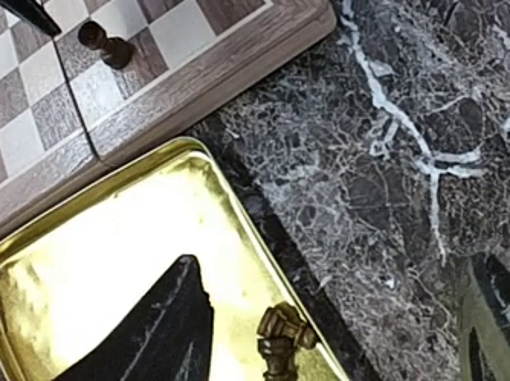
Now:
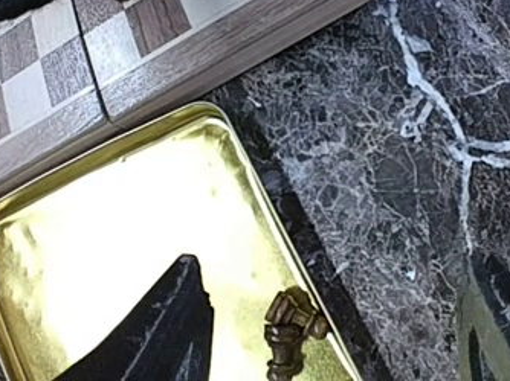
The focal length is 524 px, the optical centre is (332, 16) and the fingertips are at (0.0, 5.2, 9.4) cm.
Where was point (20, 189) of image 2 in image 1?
[21, 230]
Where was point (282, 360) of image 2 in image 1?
[276, 371]
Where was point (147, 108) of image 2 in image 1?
[133, 146]
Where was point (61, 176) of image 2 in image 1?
[59, 214]
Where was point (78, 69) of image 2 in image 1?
[67, 114]
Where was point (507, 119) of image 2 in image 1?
[469, 132]
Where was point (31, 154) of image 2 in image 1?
[29, 196]
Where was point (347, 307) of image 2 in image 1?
[333, 317]
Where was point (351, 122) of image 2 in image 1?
[323, 146]
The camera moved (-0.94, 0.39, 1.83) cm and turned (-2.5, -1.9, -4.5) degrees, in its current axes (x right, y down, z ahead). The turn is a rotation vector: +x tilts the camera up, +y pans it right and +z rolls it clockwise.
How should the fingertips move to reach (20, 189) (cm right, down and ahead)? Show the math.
In image 1: (21, 230)
Lens distortion: too large to triangulate
Estimated depth ≈ 23.1 cm
Right of the camera ≈ -16.4 cm
Down from the camera ≈ 9.1 cm
From the fingertips = (right, down, depth) − fingertips = (-16.4, 9.1, 23.1) − (0.0, 5.2, 9.4) = (-16.4, 3.9, 13.7) cm
Would closing now pinch that exact spot? no
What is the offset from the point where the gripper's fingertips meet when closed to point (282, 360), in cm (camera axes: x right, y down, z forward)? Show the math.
In image 1: (276, 371)
Lens distortion: too large to triangulate
Estimated depth ≈ 18.8 cm
Right of the camera ≈ -2.1 cm
Down from the camera ≈ 14.6 cm
From the fingertips = (right, down, depth) − fingertips = (-2.1, 14.6, 18.8) − (0.0, 5.2, 9.4) = (-2.1, 9.4, 9.4) cm
Would closing now pinch that exact spot? no
